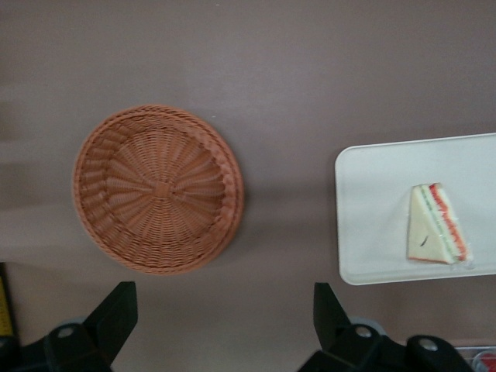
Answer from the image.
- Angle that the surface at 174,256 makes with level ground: 50°
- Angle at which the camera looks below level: 80°
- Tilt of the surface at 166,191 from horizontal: 1°
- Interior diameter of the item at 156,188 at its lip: 274 millimetres
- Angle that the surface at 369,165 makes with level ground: 0°
